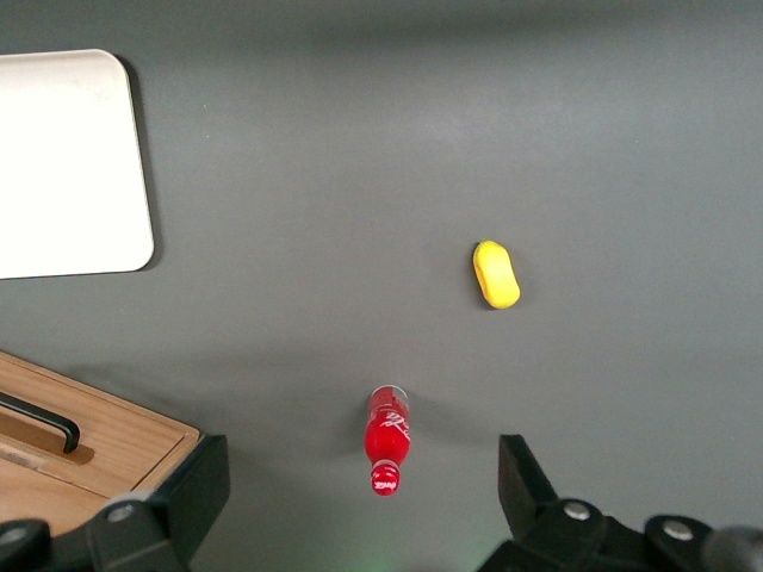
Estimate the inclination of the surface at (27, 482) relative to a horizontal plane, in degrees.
61
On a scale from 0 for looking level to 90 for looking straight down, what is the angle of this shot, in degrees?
80
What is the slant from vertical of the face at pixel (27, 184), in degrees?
90
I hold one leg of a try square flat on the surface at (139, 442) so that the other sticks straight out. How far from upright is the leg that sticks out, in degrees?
88
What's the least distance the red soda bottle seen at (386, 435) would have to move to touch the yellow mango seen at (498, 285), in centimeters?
16.3
